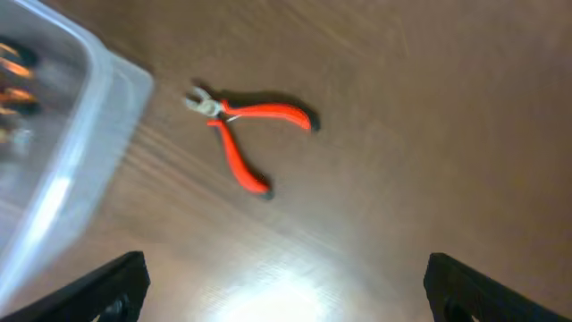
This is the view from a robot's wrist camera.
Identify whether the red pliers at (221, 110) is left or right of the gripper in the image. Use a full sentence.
Horizontally, the red pliers at (221, 110) are offset from the gripper to the left.
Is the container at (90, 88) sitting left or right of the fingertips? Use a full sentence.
To grasp the container at (90, 88), the jaws have to slide left.
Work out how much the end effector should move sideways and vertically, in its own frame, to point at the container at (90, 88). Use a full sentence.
The in-plane displacement from the gripper axis to the container at (90, 88) amounts to 15.7 cm to the left and 2.7 cm up.
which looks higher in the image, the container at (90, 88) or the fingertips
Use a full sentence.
In the image, the container at (90, 88) appears higher than the fingertips.
